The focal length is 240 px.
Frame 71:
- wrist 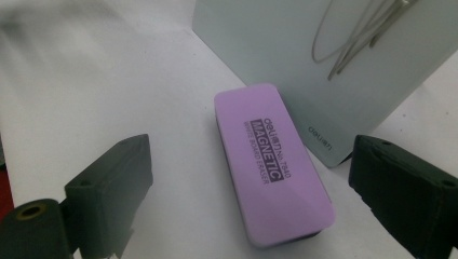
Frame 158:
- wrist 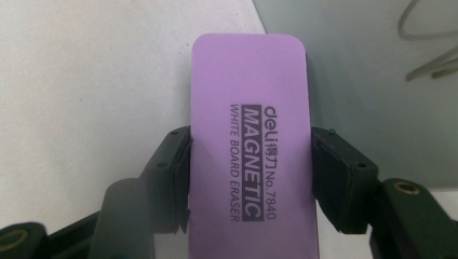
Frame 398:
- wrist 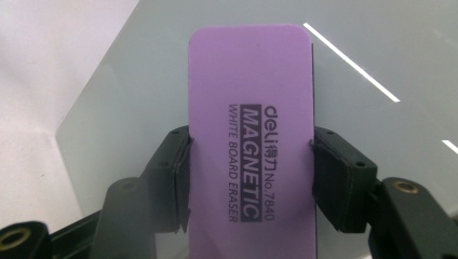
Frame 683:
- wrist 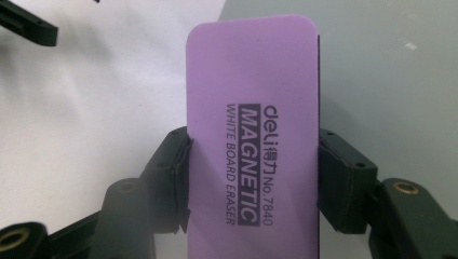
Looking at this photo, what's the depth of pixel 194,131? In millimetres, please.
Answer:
83
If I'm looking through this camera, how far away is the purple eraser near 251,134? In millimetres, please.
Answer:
79
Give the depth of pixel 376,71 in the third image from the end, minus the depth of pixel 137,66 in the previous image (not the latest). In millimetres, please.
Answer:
-84
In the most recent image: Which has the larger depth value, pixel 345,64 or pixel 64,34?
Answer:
pixel 64,34
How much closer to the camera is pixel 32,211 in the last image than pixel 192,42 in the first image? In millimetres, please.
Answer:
83
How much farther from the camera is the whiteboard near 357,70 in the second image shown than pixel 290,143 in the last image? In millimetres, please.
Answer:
20
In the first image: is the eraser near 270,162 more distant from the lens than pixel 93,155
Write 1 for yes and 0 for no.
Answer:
0
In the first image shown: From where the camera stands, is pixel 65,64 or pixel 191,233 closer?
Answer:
pixel 191,233
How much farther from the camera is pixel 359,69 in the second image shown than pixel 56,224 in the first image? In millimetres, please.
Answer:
41
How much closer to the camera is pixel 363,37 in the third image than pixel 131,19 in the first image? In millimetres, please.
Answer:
177
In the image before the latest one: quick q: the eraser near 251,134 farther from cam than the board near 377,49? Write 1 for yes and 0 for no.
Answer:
0
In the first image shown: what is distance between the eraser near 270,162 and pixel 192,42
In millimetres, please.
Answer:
175
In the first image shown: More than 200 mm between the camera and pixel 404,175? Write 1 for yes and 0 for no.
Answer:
0
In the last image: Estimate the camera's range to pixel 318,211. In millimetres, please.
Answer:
75
